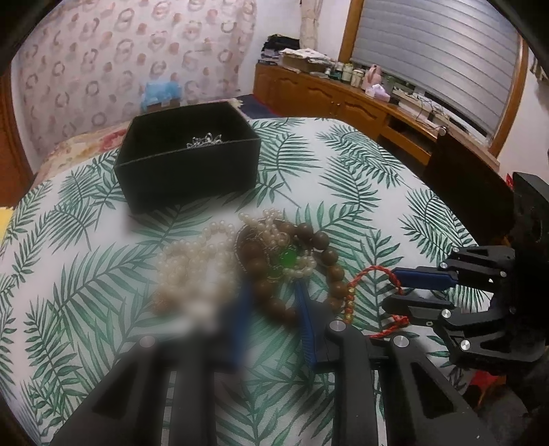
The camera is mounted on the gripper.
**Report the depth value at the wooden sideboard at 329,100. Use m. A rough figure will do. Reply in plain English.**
It's 1.26 m away.

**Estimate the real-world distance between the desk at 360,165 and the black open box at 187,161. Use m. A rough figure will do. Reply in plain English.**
Best guess: 0.24 m.

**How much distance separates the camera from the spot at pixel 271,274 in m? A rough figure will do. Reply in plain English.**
The spot at pixel 271,274 sits about 0.14 m away.

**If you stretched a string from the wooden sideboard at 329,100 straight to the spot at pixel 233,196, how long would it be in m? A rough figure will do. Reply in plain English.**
It comes to 1.47 m.

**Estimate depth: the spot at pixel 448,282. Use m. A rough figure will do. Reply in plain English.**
That's 0.12 m.

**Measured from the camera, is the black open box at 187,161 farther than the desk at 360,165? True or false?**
false

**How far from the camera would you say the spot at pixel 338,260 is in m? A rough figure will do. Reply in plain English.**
0.17 m or so.

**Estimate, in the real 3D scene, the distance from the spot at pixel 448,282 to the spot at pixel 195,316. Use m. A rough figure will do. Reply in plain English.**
~0.18 m

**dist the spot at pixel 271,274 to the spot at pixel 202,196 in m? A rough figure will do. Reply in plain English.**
About 0.10 m, straight-line.

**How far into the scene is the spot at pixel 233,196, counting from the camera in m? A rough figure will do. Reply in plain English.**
Somewhere near 0.20 m.

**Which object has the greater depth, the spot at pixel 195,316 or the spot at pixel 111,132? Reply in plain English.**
It's the spot at pixel 111,132.

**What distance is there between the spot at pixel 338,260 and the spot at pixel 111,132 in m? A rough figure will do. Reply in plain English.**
roughly 1.32 m

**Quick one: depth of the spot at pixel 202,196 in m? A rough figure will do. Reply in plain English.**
It's 0.19 m away.

